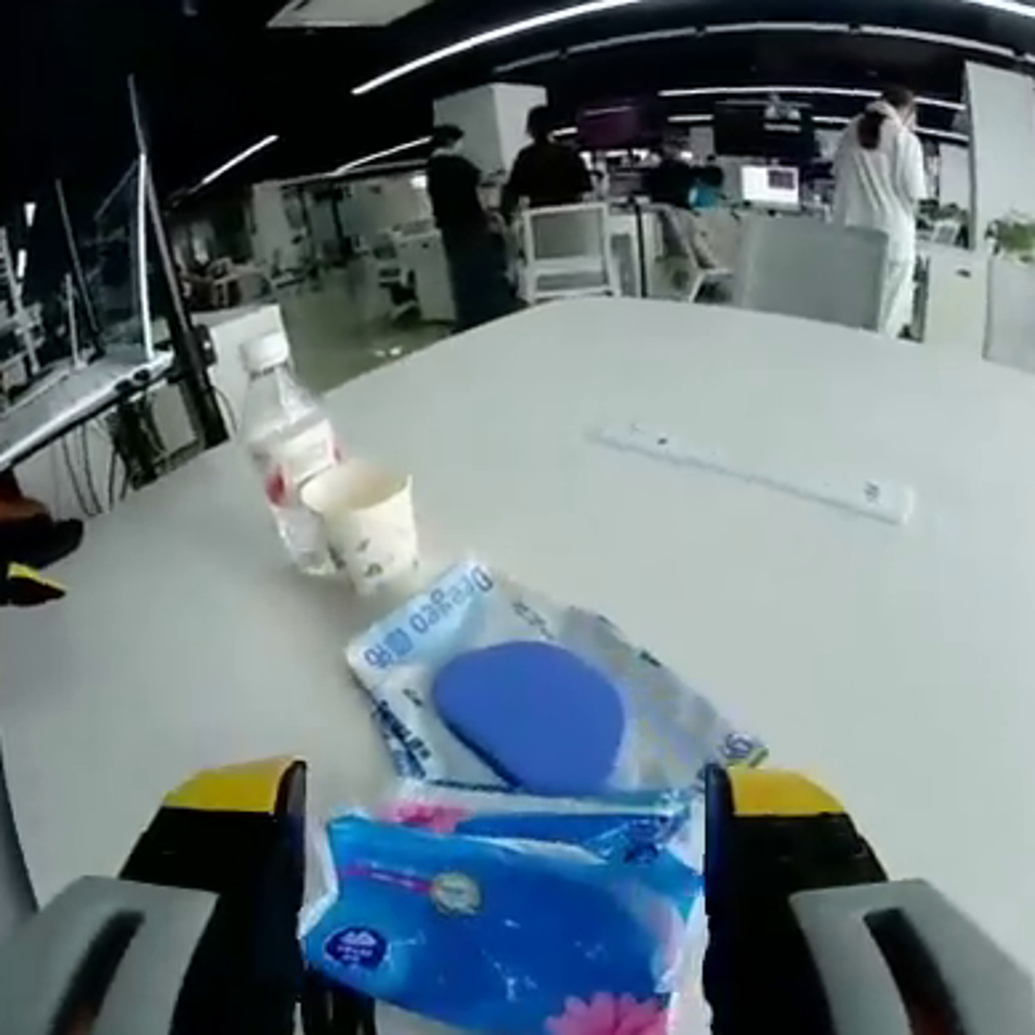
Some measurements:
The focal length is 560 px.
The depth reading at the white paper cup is 14.3 inches.
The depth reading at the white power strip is 14.8 inches.
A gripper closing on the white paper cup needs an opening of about 2.2 inches.
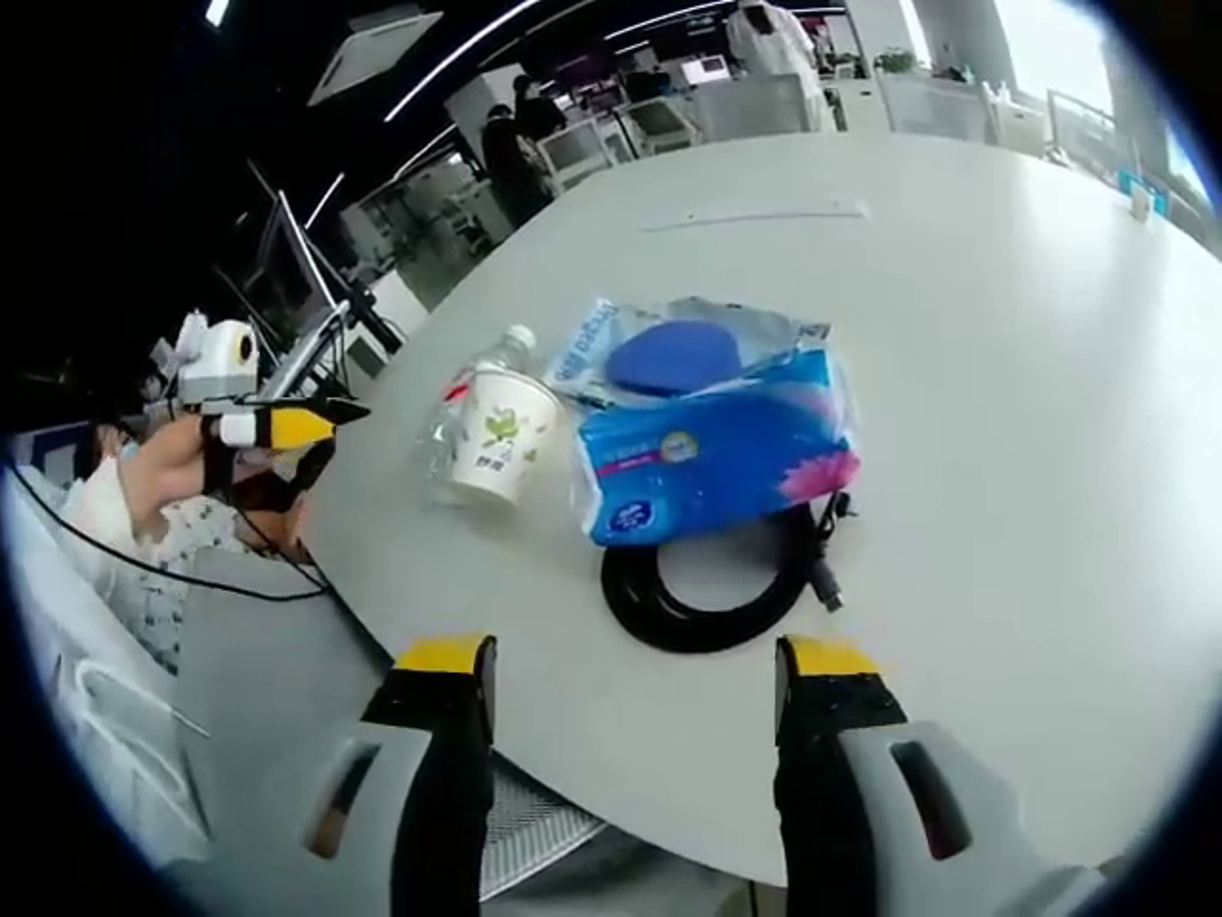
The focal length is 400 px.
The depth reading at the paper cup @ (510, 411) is 10.1 inches.
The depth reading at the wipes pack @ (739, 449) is 7.2 inches.
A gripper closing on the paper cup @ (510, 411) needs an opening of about 2.3 inches.
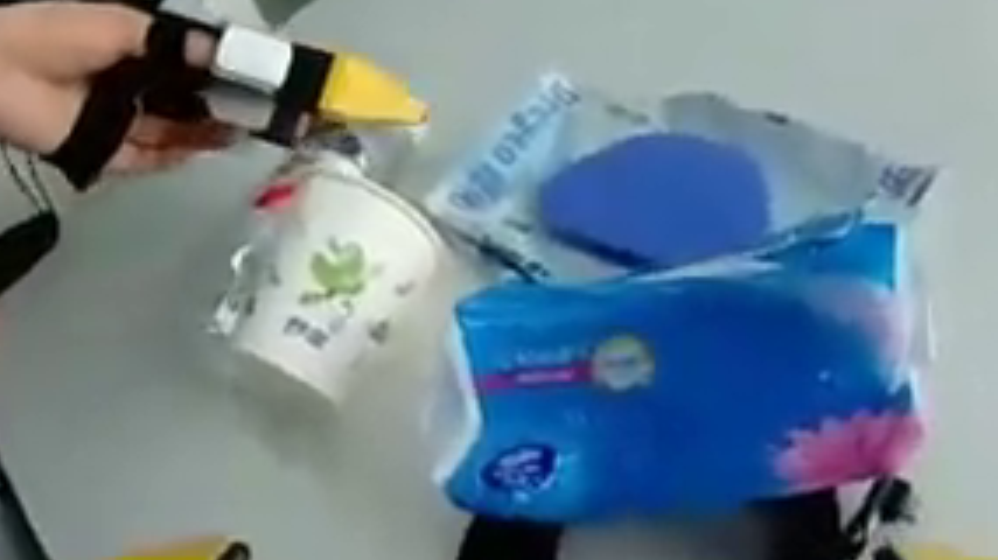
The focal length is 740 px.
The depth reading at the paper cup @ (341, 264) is 10.8 inches.
